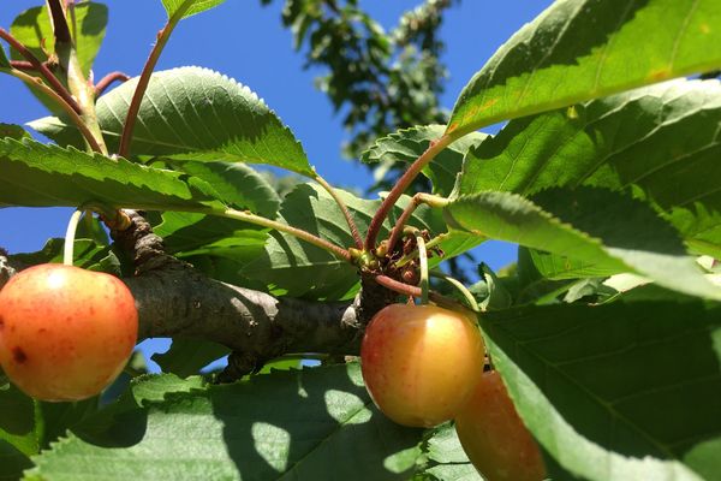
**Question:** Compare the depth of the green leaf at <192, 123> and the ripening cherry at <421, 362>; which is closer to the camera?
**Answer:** The ripening cherry.

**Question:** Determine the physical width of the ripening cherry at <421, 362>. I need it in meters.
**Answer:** 0.02 m.

